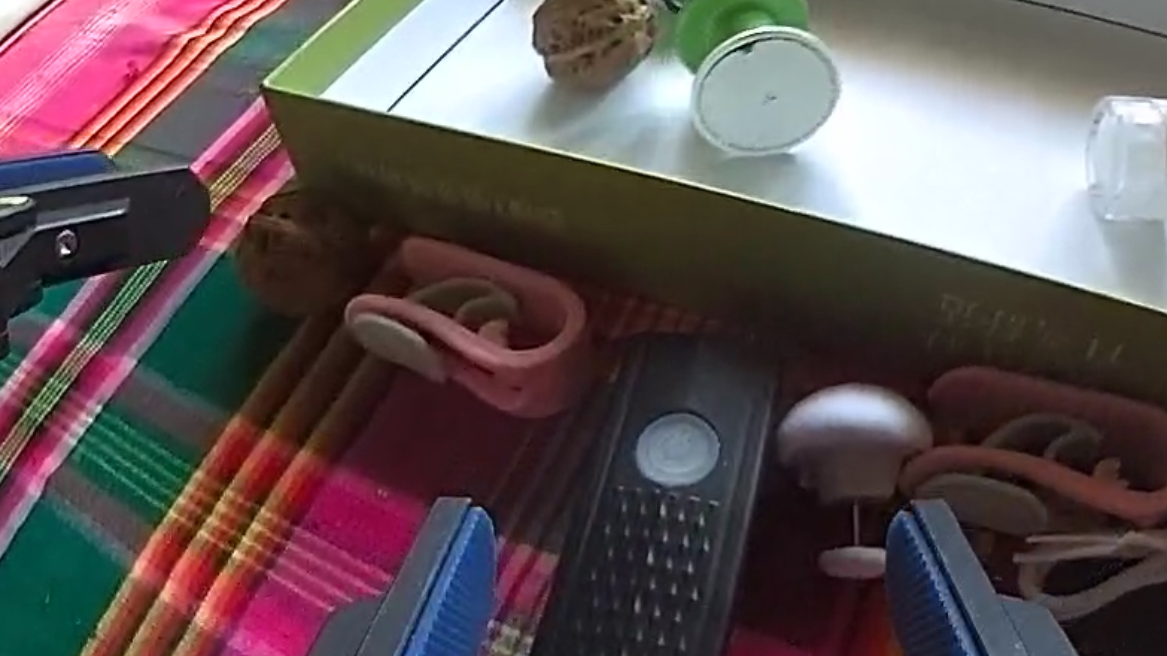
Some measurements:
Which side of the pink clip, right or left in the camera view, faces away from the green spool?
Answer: left
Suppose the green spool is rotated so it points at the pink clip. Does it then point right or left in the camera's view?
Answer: left
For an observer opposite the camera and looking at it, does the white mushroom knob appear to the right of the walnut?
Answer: no
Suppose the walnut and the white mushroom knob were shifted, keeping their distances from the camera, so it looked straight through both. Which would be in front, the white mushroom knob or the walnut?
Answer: the white mushroom knob
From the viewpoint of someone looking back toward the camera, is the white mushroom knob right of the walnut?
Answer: no
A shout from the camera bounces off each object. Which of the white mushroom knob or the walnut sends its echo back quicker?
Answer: the white mushroom knob
